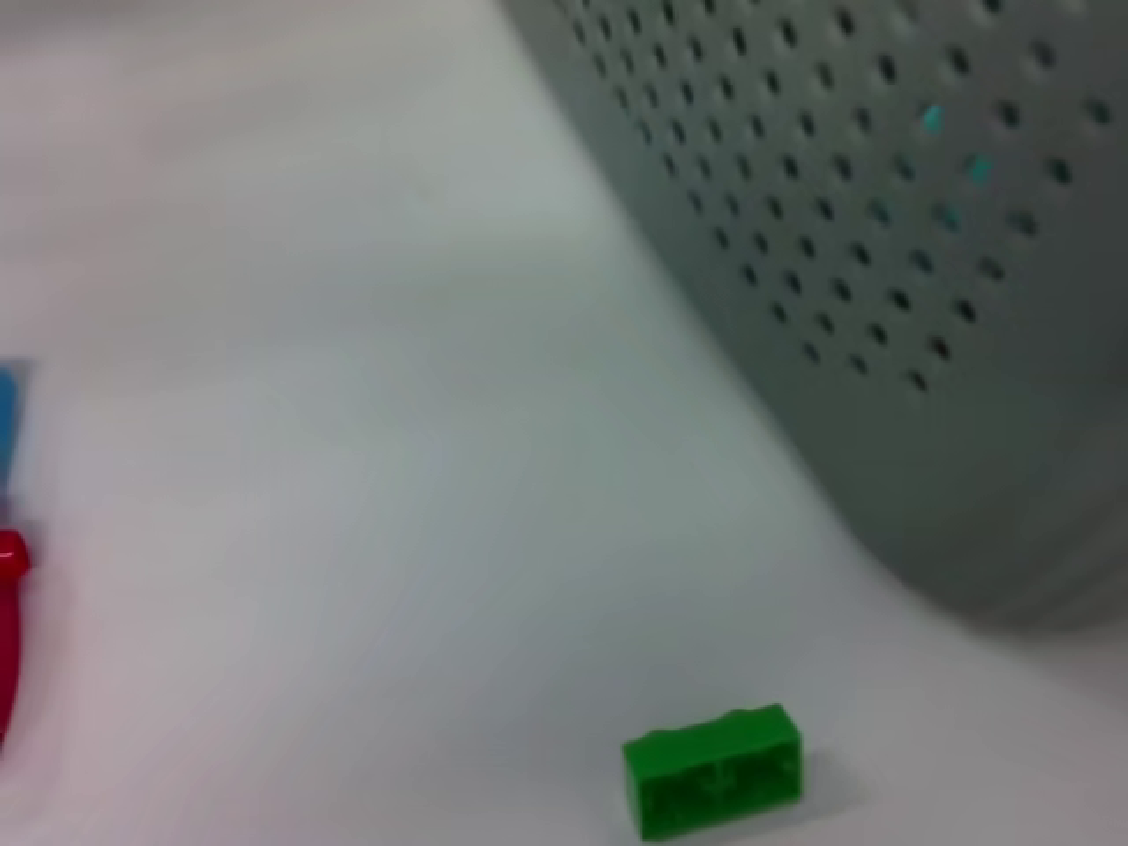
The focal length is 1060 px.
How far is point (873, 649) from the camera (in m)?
0.22
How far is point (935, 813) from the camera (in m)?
0.20
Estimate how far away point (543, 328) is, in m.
0.25
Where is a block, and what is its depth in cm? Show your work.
Location: (730, 767)
Edges: (628, 793), (801, 749)
Size in the image = sqrt((801 - 628)**2 + (793 - 749)**2) = 179 px
Real size ~ 3.2 cm
Distance = focal length * real size / size in the image = 1060 * 3.2 / 179 = 18.9 cm
